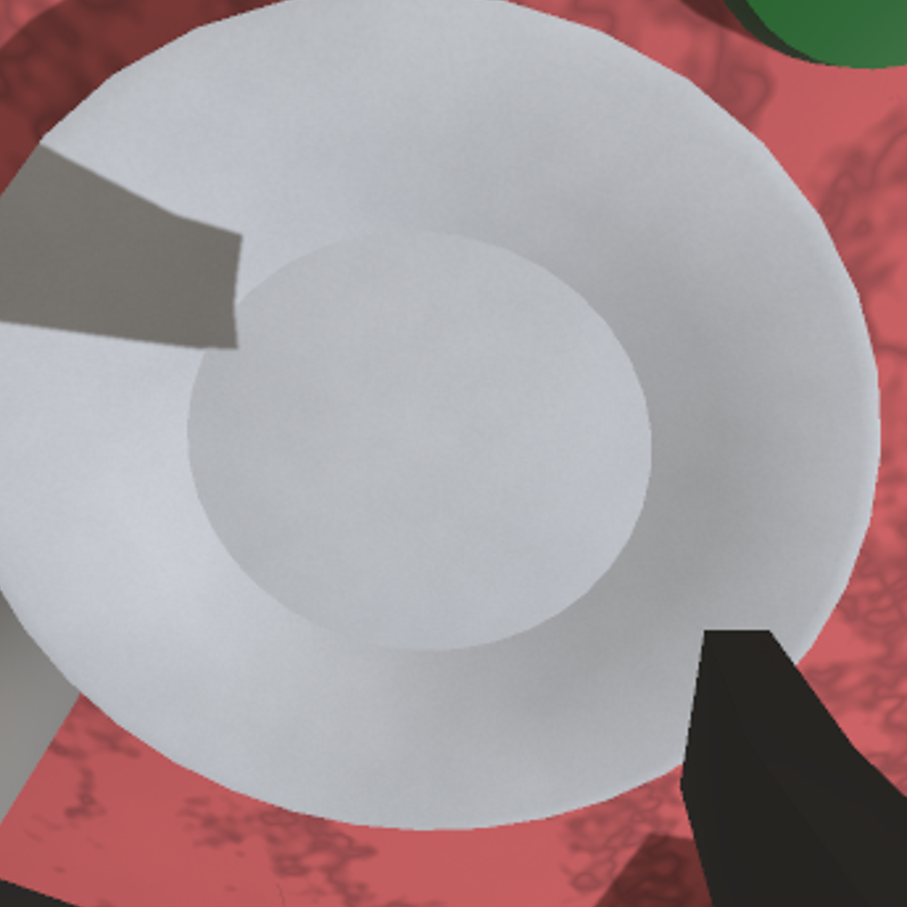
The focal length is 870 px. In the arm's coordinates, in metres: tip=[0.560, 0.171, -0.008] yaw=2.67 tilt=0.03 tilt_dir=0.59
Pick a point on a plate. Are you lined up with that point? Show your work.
Plate: pixel (409, 407)
Where the gripper would land: (389, 402)
Gap right in the picture ≈ 0.004 m
Gap up in the picture ≈ 0.000 m
Picture right, in the arm's axes = (cos(yaw), sin(yaw)) = (cos(2.67), sin(2.67)) = (-0.891, 0.454)
Picture up, in the arm's axes = (-sin(yaw), cos(yaw)) = (-0.454, -0.891)
Move = gap right * picture right + gap up * picture up = 0.004 * (-0.891, 0.454) + 0.000 * (-0.454, -0.891) = (-0.004, 0.002) m
Target = tip + move = (0.560, 0.171) + (-0.004, 0.002) = (0.556, 0.173) m
Length of the move = sqrt((-0.004)^2 + 0.002^2) = 0.004 m
Lined up (within 0.02 m)? 0.004 < 0.02, so yes
